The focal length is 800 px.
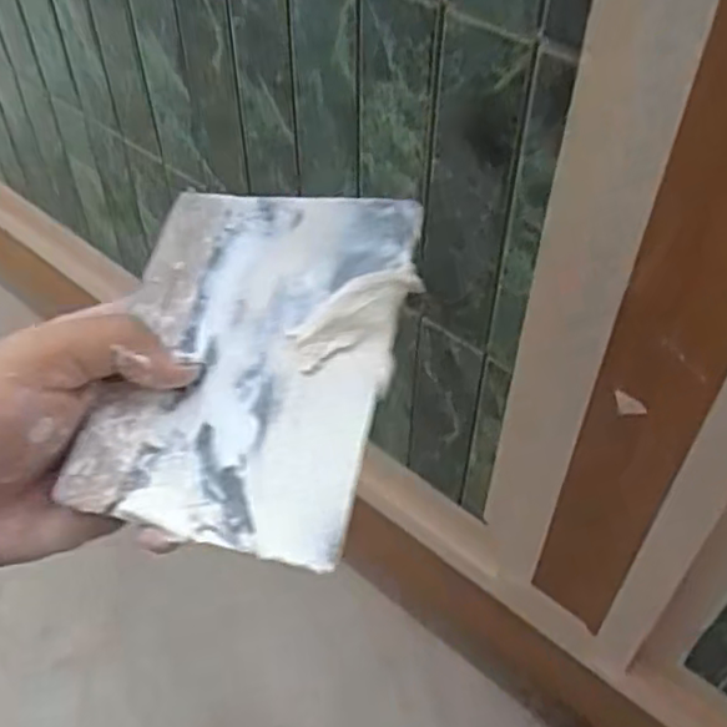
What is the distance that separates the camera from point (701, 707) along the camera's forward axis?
52.9 cm

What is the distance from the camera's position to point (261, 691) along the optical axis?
0.714 m

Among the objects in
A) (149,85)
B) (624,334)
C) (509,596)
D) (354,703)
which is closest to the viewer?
(624,334)

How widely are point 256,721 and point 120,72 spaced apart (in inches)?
20.60

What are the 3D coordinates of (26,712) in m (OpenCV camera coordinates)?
(-0.273, 0.281, 0.699)

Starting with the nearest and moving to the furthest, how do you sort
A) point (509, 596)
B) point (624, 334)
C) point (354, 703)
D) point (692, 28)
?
point (692, 28)
point (624, 334)
point (509, 596)
point (354, 703)

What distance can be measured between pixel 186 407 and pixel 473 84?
0.192m

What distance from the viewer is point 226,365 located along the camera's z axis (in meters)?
0.290

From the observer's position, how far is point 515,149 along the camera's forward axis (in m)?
0.357

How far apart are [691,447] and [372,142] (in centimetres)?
21.7

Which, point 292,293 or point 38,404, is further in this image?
point 292,293

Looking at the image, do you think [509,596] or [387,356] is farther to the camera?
[509,596]

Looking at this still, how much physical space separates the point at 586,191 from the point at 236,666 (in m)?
0.551

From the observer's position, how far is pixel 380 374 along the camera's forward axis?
0.917 ft

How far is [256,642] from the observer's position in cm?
73.5

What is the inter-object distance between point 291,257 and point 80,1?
317 mm

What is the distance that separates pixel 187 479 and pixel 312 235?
0.103m

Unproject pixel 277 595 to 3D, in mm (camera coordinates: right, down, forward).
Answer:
(-76, 205, 751)

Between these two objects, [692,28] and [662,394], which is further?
[662,394]

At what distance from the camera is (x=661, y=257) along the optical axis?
0.321m

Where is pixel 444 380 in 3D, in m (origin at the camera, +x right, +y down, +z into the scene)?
(0.052, 0.010, 0.514)

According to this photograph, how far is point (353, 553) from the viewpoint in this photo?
737mm

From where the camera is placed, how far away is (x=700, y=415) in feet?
1.182
